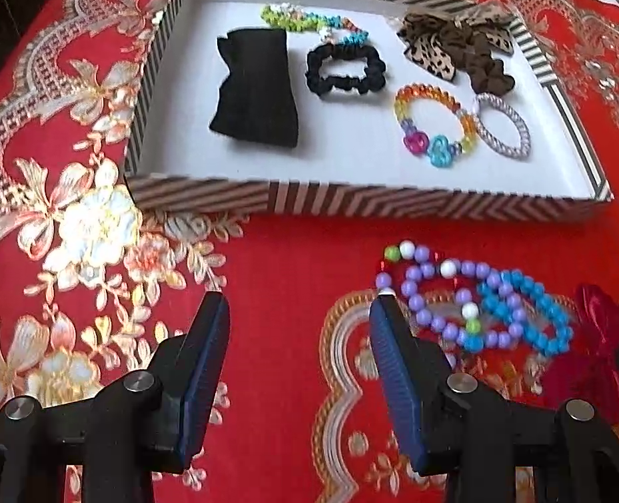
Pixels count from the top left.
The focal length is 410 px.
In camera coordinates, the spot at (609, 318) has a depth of 22.6 cm.
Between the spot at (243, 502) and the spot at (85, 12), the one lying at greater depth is the spot at (85, 12).
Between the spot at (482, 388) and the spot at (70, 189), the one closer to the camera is the spot at (482, 388).
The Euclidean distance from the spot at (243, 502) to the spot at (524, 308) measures 19.7 cm.
